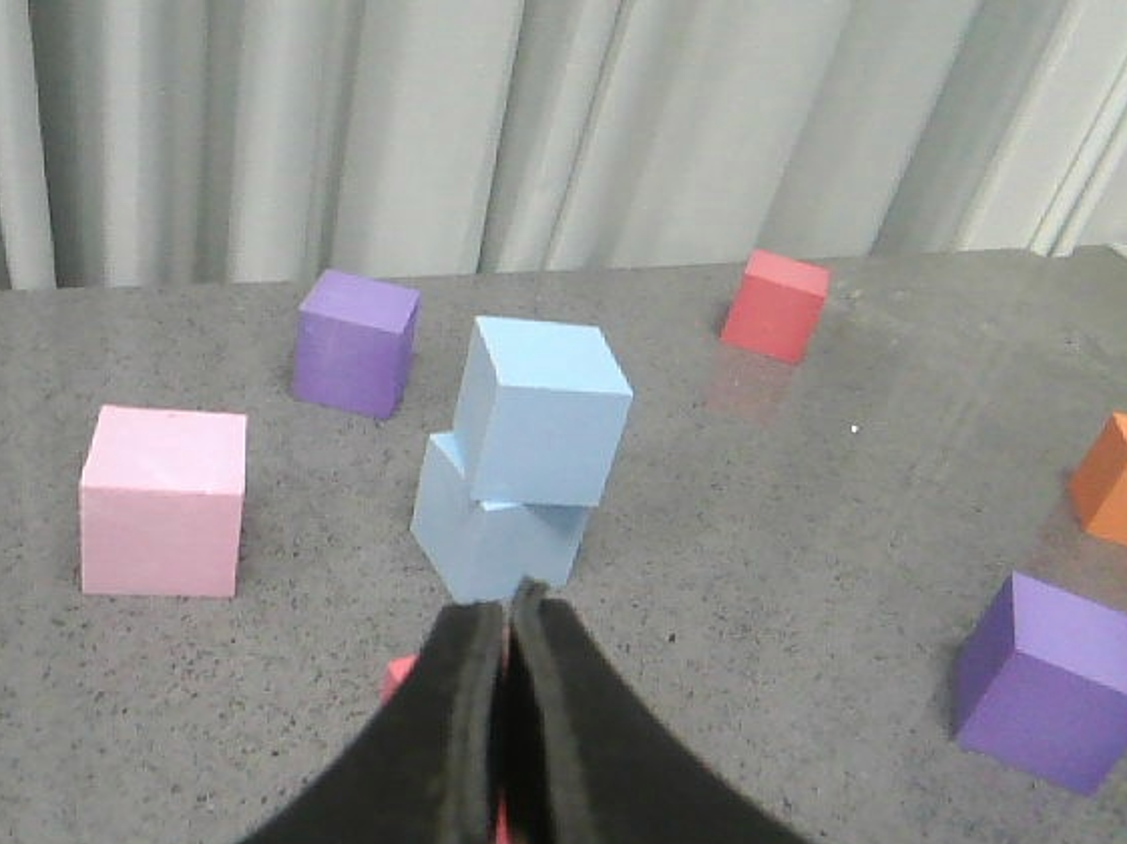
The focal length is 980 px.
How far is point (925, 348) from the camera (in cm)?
83.2
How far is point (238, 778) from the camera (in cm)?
36.3
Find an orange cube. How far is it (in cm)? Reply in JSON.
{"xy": [1107, 487], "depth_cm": 62.2}
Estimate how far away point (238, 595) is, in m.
0.437
